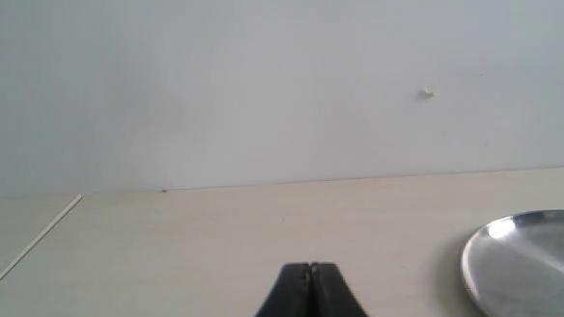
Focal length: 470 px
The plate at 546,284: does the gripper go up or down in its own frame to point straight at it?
down
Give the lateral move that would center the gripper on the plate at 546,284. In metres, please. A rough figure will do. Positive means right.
0.22
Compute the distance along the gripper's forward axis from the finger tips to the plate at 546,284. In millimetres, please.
284
